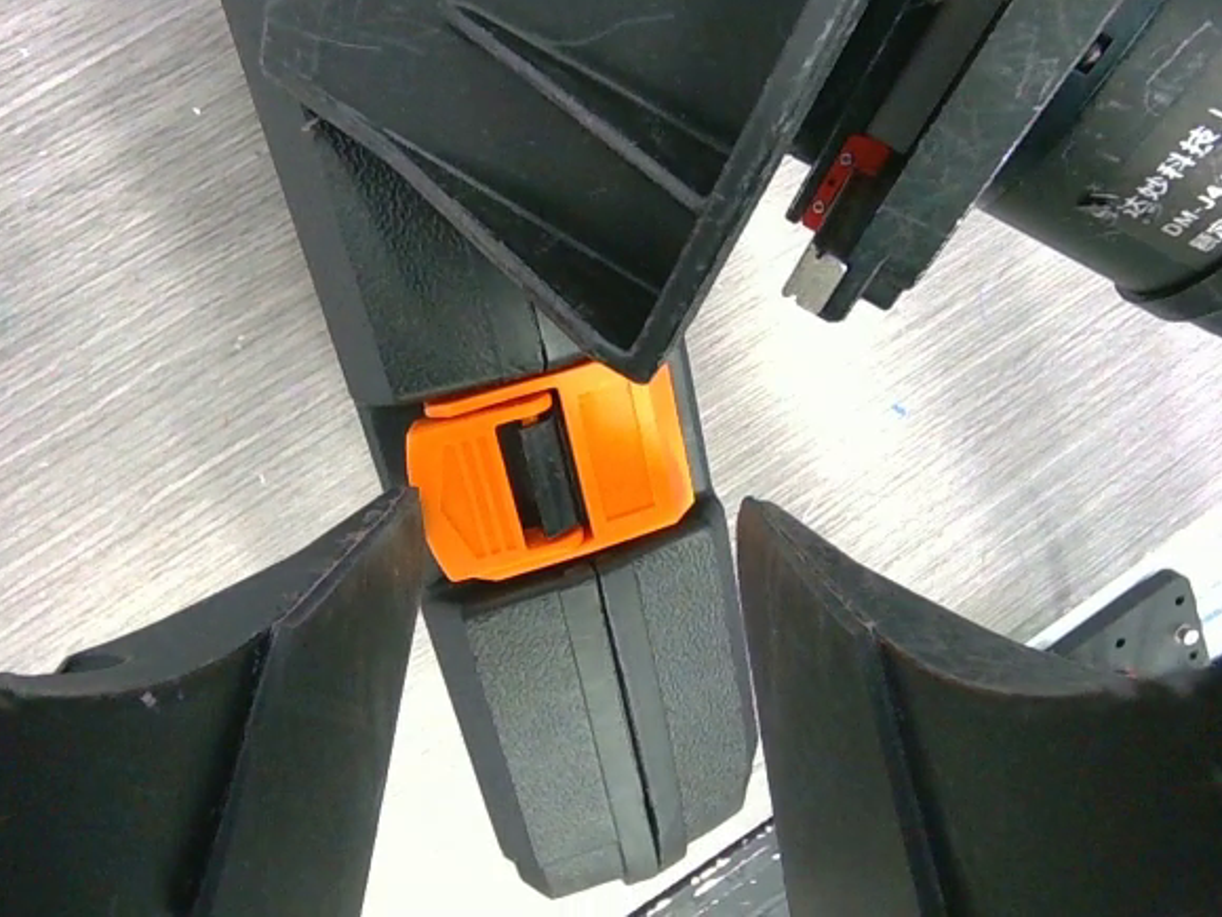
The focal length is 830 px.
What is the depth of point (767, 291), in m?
0.320
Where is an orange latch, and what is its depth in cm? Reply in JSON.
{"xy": [624, 431], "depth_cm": 15.3}
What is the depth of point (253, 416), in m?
0.278
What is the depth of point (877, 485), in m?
0.359
